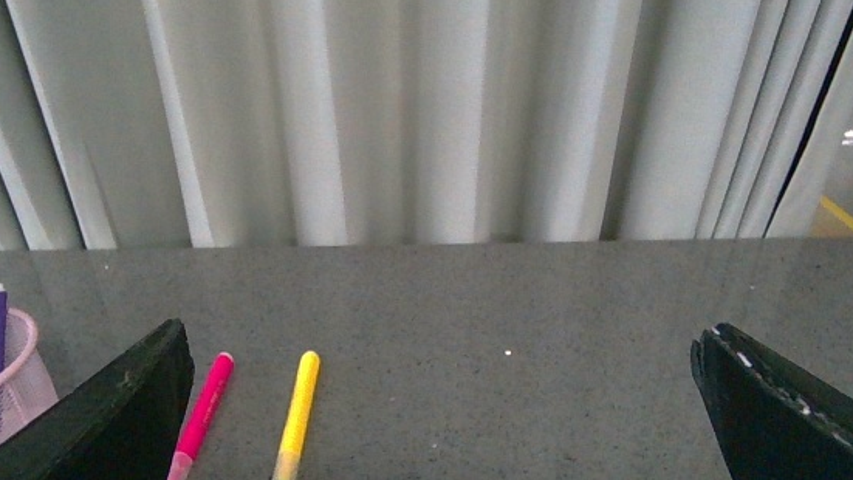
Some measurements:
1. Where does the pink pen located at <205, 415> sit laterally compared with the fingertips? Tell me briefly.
Maybe 0.139 metres to the left.
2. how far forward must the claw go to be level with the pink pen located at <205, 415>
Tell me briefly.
Looks like 0.234 metres.
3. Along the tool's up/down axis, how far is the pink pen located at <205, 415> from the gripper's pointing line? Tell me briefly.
Looks like 0.290 metres down.
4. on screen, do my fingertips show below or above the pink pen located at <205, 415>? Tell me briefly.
The fingertips appear above the pink pen located at <205, 415> in the camera image.
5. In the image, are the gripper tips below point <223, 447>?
No.
